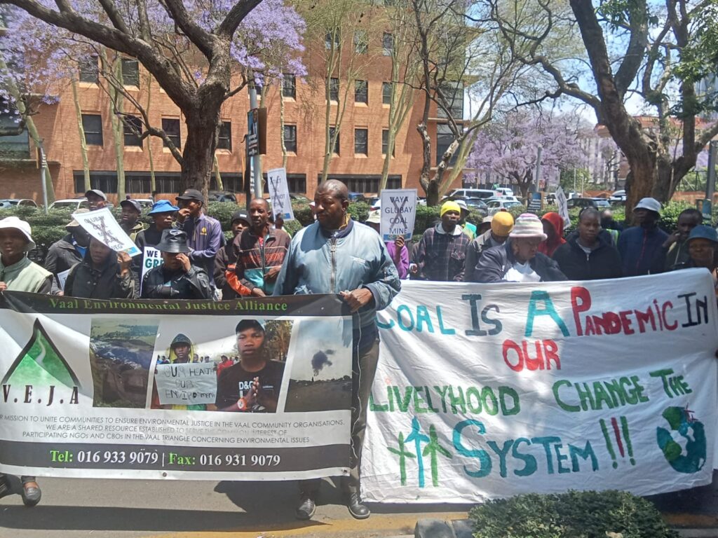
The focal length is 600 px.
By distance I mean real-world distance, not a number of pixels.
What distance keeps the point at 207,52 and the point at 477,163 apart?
43371mm

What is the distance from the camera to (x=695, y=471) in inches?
145

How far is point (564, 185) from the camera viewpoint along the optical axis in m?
64.1

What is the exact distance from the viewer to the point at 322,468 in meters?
3.49

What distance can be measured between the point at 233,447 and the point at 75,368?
1049mm

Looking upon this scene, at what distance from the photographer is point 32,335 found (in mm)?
3553

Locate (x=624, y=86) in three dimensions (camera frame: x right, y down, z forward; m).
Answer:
(5.09, -3.50, 11.54)

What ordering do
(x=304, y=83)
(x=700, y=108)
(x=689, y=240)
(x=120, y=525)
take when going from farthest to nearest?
1. (x=304, y=83)
2. (x=700, y=108)
3. (x=689, y=240)
4. (x=120, y=525)

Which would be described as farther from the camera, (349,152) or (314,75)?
(349,152)

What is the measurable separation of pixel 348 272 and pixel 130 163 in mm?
35528

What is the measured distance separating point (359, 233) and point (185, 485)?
6.62 feet

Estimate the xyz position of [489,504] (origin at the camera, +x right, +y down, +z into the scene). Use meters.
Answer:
(0.68, 1.23, 3.14)

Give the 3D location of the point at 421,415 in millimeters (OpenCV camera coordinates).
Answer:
(381, 897, 3693)

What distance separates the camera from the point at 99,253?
13.9ft

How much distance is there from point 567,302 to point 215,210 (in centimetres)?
1617

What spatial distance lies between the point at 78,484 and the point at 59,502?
0.23 meters

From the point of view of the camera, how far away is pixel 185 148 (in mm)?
9961

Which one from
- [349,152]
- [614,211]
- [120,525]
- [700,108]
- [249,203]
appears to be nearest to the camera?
[120,525]

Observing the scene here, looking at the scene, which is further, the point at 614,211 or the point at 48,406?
the point at 614,211

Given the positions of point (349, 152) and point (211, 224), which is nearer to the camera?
point (211, 224)

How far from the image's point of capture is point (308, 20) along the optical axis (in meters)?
26.4

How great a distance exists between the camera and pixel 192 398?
3.49m

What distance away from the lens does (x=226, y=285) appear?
5449mm
